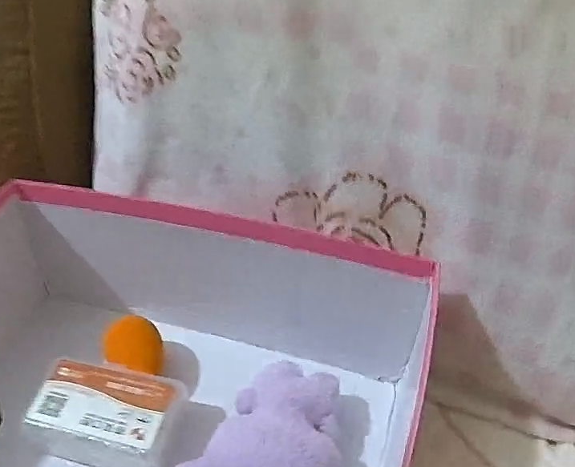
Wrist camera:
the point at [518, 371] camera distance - 34.8 centimeters
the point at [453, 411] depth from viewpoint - 37.2 centimeters
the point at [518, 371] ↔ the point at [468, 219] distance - 10.1 centimeters
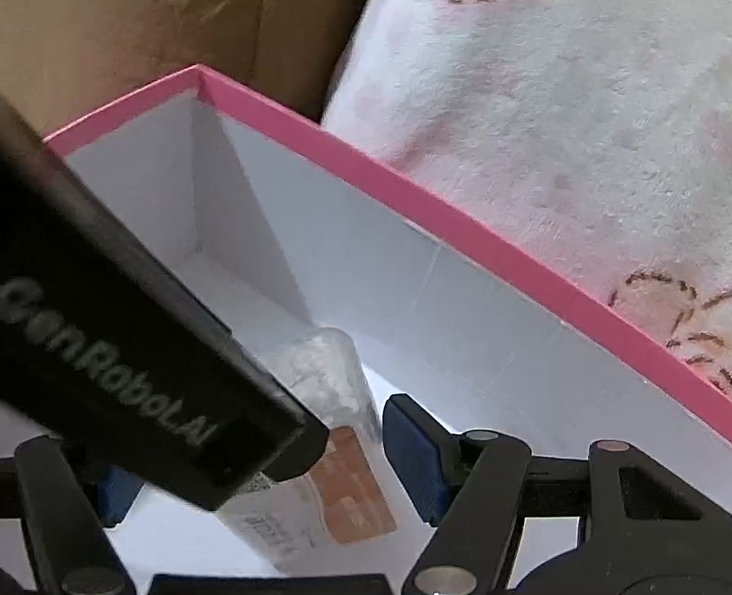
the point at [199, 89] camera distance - 19.6 centimeters
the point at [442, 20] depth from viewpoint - 18.9 centimeters
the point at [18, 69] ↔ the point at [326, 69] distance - 20.0 centimeters
